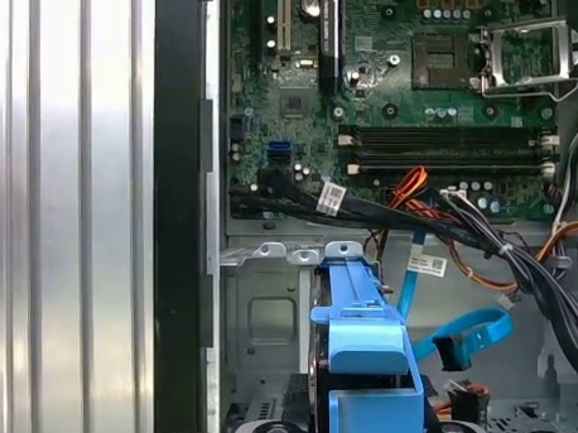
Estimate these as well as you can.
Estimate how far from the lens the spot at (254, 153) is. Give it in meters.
0.372 meters
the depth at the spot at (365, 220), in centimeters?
30.0 centimeters
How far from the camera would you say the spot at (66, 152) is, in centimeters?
39.9 centimeters
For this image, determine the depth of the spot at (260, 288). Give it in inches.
15.2 inches
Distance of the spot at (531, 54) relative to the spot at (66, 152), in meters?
0.365 meters
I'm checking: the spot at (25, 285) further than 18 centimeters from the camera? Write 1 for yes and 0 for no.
1
